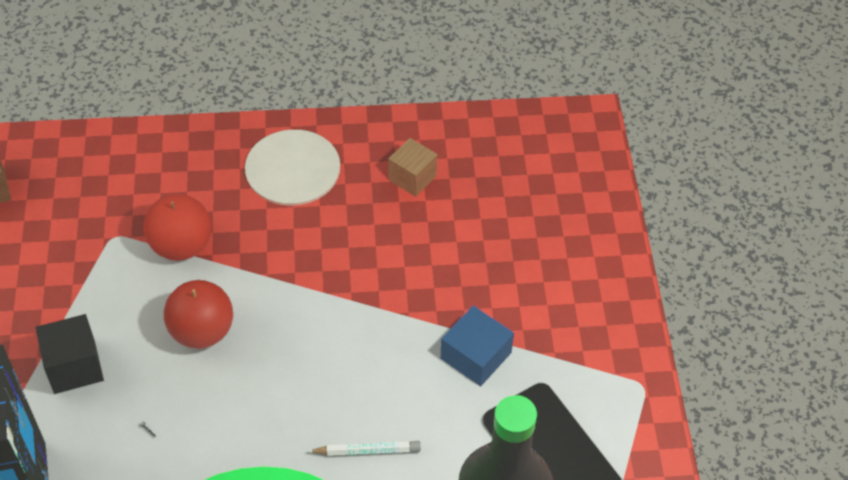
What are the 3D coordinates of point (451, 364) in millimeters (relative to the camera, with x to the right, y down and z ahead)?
(27, 124, 1374)

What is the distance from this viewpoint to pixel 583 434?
1326mm

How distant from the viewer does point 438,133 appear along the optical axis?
1.556m

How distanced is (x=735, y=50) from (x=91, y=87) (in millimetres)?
1345

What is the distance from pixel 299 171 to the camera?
4.973 ft

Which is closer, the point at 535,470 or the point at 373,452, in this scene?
the point at 535,470

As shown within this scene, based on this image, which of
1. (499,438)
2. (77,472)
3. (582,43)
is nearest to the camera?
(499,438)

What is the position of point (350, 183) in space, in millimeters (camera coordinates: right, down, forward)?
(-80, -62, 1512)

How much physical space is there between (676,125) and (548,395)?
1.549m

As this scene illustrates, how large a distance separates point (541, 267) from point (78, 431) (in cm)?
49.6

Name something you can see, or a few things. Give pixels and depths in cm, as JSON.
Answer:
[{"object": "block", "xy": [476, 345], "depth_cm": 134.8}, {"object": "cube", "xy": [412, 167], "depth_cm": 147.9}]

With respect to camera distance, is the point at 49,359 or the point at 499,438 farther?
the point at 49,359

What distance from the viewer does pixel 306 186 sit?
150.4 centimetres

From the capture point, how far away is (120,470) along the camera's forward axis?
1.305m

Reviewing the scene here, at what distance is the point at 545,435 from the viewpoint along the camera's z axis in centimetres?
132.5

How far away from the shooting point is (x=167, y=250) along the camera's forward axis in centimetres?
140.9

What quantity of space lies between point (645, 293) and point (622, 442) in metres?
0.177

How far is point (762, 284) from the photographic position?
2574 millimetres
